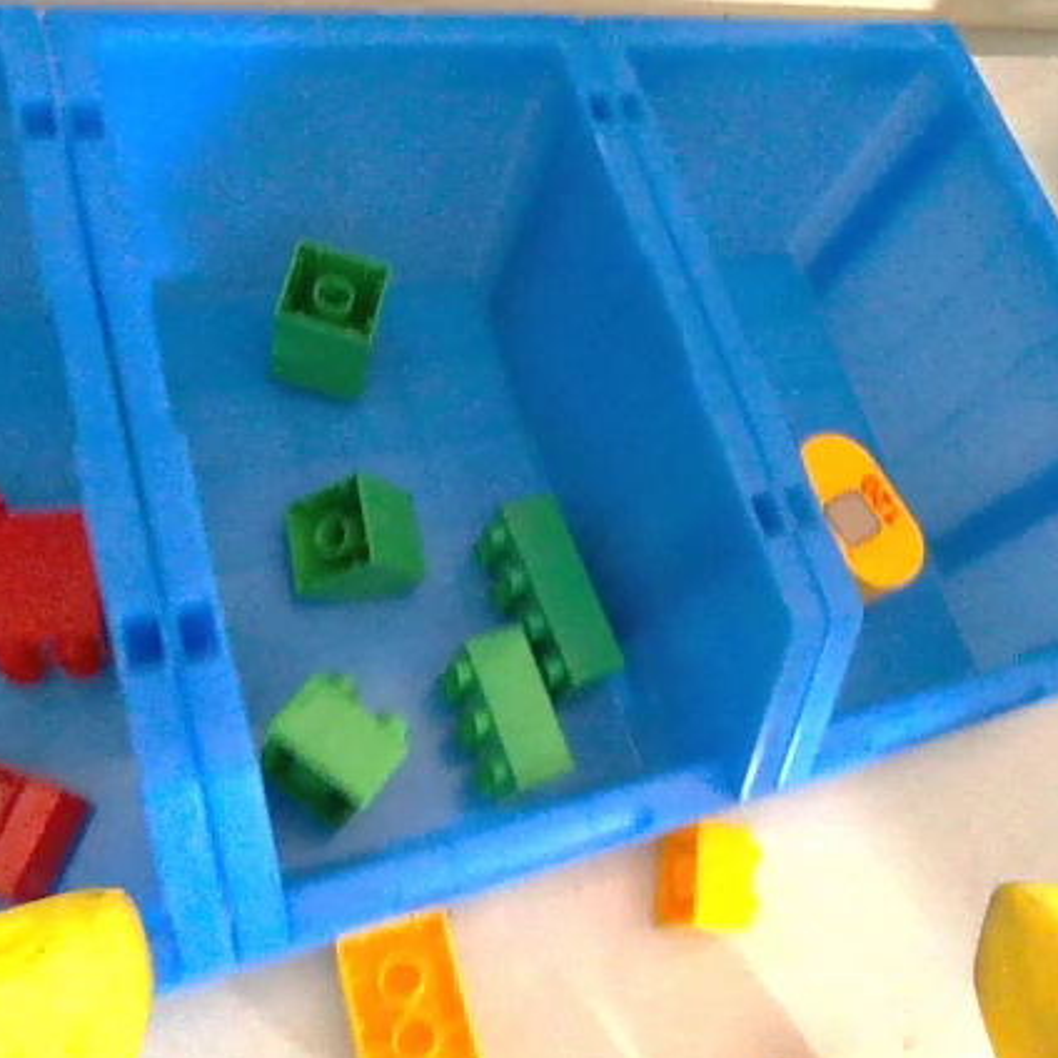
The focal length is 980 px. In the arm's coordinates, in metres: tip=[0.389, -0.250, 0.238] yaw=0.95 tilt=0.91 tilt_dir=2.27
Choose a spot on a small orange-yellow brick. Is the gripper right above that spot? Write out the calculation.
Small orange-yellow brick: at (707, 859)
Going straight down, the gripper lands at: (340, 986)
Error right in the picture ≈ 0.107 m
Error up in the picture ≈ 0.036 m
Picture right, in the arm's axes = (cos(yaw), sin(yaw)) = (cos(0.95), sin(0.95)) = (0.582, 0.813)
Picture up, in the arm's axes = (-sin(yaw), cos(yaw)) = (-0.813, 0.582)
Move = error right × picture right + error up × picture up = 0.107 × (0.582, 0.813) + 0.036 × (-0.813, 0.582) = (0.033, 0.108) m
Target = tip + move = (0.389, -0.250) + (0.033, 0.108) = (0.422, -0.142) m
Distance to move = √(0.033² + 0.108²) = 0.113 m
Lined up (within 0.02 m)? 0.113 ≥ 0.02, so no
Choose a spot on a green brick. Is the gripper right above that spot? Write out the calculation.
Green brick: at (330, 305)
Going straight down, the gripper lands at: (340, 986)
Error right in the picture ≈ -0.022 m
Error up in the picture ≈ 0.208 m
Picture right, in the arm's axes = (cos(yaw), sin(yaw)) = (cos(0.95), sin(0.95)) = (0.582, 0.813)
Picture up, in the arm's axes = (-sin(yaw), cos(yaw)) = (-0.813, 0.582)
Move = error right × picture right + error up × picture up = -0.022 × (0.582, 0.813) + 0.208 × (-0.813, 0.582) = (-0.182, 0.103) m
Target = tip + move = (0.389, -0.250) + (-0.182, 0.103) = (0.207, -0.147) m
Distance to move = √((-0.182)² + 0.103²) = 0.209 m
Lined up (within 0.02 m)? 0.209 ≥ 0.02, so no
